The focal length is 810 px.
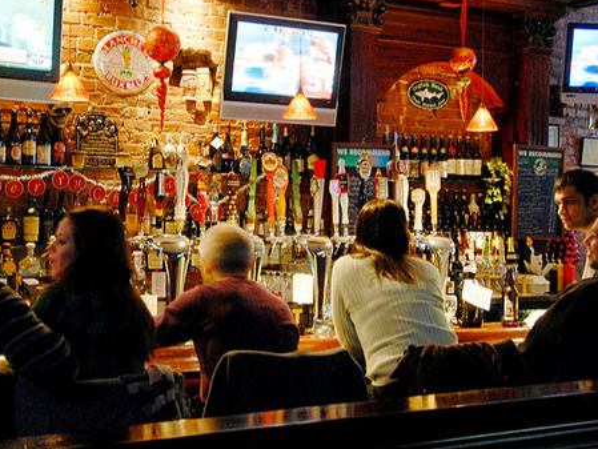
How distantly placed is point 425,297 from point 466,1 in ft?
14.6

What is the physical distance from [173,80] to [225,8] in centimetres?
71

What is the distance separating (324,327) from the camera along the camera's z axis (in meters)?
4.87

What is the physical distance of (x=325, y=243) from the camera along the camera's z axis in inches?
203

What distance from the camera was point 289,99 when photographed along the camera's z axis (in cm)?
570

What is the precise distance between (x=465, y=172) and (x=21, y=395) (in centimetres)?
546

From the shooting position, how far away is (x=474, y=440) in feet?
5.67

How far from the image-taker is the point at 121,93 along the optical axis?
5.52 m

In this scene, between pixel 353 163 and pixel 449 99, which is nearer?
pixel 353 163

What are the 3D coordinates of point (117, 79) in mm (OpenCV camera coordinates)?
(-1244, -998, 5483)

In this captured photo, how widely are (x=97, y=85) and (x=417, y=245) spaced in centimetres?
252

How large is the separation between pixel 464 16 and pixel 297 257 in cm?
220

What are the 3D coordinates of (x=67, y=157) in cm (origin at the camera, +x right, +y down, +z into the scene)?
(-154, -44, 526)

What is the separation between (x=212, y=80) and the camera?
5772 mm

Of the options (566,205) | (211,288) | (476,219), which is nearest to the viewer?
(211,288)

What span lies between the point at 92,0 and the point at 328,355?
383cm

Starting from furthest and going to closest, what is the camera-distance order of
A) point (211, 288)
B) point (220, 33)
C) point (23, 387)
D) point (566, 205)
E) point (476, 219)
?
point (476, 219)
point (220, 33)
point (566, 205)
point (211, 288)
point (23, 387)

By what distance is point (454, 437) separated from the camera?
5.62 ft

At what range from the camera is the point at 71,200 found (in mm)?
5360

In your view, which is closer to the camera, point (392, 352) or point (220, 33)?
point (392, 352)

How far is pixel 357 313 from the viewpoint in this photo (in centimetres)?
310

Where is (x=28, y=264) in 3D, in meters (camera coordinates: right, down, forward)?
(-1.68, 0.25, 4.90)

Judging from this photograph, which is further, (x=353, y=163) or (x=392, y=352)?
(x=353, y=163)
